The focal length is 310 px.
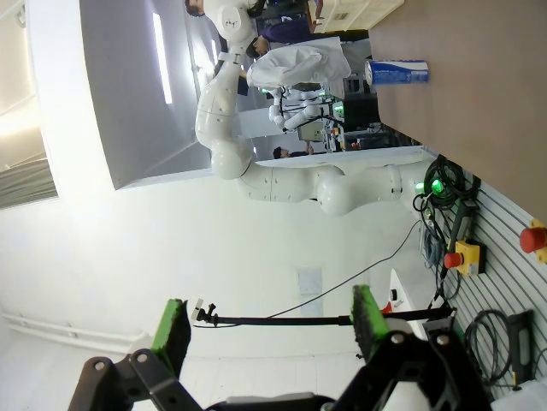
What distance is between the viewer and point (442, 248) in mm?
863

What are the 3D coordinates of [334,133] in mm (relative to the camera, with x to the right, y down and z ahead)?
(559, -715, 2733)

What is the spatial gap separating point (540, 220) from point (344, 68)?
1764 millimetres

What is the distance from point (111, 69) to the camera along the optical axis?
1.94 meters

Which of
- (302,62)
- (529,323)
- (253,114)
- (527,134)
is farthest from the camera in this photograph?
(253,114)

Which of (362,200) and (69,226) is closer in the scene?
(362,200)

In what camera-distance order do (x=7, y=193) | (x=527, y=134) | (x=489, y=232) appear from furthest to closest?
1. (x=7, y=193)
2. (x=489, y=232)
3. (x=527, y=134)

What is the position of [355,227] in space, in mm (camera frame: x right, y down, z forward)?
(548, 109, 2025)

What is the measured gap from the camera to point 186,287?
2249 millimetres

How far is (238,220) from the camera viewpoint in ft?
6.67

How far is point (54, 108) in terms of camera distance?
1.75 metres

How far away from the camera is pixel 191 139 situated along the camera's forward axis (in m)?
3.37

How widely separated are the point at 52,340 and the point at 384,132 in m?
4.54

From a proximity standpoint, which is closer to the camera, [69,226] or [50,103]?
[50,103]

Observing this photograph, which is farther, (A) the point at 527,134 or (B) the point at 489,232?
(B) the point at 489,232

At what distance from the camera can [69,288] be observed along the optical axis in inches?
92.45

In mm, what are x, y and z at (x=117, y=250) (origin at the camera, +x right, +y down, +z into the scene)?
(-1207, 304, 2158)

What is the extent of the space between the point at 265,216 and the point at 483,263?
1507mm

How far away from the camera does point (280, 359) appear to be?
2.69 meters

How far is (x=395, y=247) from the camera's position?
2080 mm

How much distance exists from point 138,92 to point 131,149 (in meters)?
0.54

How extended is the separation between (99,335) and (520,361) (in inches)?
122.28

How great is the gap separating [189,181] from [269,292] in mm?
1000
